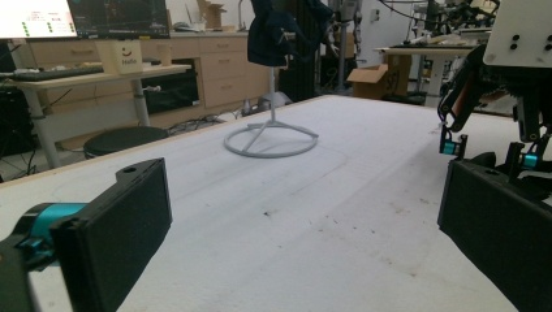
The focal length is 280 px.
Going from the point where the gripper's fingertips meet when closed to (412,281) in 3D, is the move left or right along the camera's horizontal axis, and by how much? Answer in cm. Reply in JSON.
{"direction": "right", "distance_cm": 7.4}

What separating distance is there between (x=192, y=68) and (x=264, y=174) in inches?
104.47

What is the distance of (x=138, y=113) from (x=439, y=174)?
6.365 feet

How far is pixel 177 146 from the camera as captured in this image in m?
0.40

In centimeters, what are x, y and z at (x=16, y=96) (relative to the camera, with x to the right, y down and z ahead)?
(-177.6, -39.8, 192.1)

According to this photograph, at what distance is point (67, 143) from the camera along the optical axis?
2.13 meters

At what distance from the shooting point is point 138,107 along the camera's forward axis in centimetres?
186.7

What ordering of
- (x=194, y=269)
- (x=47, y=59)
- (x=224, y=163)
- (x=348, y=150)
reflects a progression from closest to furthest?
1. (x=194, y=269)
2. (x=224, y=163)
3. (x=348, y=150)
4. (x=47, y=59)

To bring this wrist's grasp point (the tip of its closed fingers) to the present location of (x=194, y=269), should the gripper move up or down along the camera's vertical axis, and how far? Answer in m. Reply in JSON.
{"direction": "down", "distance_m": 0.070}

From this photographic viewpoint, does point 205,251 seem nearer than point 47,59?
Yes

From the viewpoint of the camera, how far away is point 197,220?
0.779 feet

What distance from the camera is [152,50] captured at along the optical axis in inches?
73.49

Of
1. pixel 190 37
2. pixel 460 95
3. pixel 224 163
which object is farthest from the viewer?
pixel 190 37

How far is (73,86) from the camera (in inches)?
46.22

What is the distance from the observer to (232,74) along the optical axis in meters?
3.01

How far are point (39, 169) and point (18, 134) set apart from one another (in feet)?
1.44

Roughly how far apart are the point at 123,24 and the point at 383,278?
6.380ft

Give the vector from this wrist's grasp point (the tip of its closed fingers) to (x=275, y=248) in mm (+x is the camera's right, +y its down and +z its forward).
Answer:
(-11, 62, 92)

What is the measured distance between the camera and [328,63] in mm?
3545

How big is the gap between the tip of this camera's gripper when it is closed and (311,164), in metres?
0.23

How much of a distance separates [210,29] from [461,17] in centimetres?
213.7

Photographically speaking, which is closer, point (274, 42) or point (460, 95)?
point (274, 42)

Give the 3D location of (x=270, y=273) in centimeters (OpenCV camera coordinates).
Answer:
(-0.3, 7.7, 18.3)

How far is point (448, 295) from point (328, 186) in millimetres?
143

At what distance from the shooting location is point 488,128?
1.523 ft

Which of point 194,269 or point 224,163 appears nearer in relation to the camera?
point 194,269

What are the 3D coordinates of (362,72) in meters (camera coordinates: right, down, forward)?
(0.702, -0.666, 2.264)
